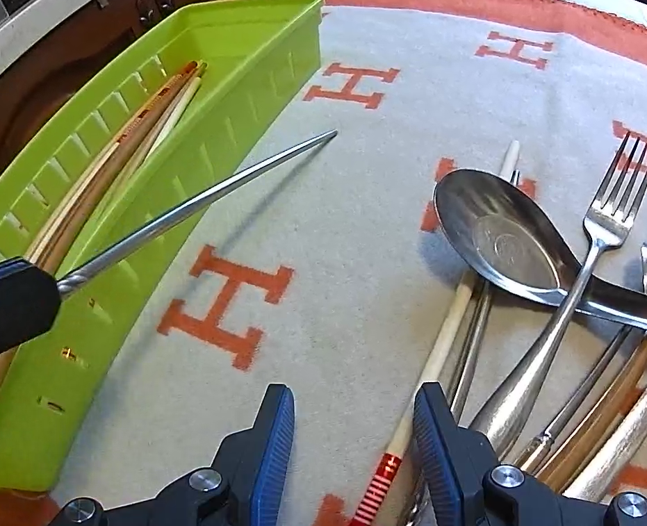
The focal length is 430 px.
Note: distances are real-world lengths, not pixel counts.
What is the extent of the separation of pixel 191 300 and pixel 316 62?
0.171m

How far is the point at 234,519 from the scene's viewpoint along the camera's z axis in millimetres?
70

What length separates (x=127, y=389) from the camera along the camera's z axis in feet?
0.500

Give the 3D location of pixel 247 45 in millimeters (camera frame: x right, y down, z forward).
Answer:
(-56, -154, 271)

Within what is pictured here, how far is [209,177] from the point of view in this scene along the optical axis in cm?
19.1

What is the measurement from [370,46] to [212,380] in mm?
234

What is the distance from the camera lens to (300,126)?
221mm

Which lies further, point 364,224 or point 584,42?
point 584,42

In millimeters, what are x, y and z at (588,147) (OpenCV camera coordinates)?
(134, -62, 182)

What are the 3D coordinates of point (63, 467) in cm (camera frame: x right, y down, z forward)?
(-10.9, 8.1, 13.7)

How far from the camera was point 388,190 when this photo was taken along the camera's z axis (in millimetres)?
185

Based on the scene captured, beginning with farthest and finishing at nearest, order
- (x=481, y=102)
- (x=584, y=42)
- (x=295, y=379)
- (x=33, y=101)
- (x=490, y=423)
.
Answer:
(x=33, y=101)
(x=584, y=42)
(x=481, y=102)
(x=295, y=379)
(x=490, y=423)

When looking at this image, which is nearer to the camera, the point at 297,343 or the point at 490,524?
the point at 490,524

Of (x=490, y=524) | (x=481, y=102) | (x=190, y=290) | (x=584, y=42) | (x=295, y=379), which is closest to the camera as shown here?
(x=490, y=524)

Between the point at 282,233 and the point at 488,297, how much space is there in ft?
0.290

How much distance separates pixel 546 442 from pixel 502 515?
0.179 ft

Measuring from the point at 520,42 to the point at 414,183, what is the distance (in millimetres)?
165

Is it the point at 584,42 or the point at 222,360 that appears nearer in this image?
the point at 222,360

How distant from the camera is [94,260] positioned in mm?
119

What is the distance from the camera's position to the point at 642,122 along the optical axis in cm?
18.8

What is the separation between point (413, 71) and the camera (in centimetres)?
23.7

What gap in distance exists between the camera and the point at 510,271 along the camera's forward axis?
5.64 inches

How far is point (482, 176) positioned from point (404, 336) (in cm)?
6.7
